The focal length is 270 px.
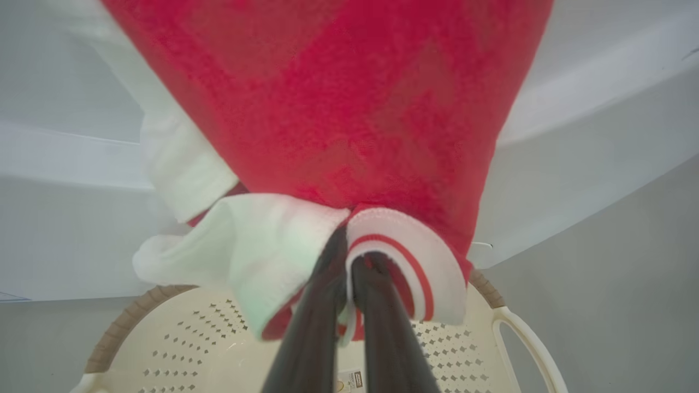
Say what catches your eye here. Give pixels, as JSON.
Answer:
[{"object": "basket", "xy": [181, 339]}]

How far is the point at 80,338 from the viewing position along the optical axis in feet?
0.842

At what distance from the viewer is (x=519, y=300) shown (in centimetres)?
36.1

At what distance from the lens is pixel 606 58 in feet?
0.587

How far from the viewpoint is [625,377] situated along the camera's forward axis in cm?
33.1

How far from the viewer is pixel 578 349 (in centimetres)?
34.3

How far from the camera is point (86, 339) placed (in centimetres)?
25.8

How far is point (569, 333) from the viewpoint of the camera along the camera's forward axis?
1.159ft
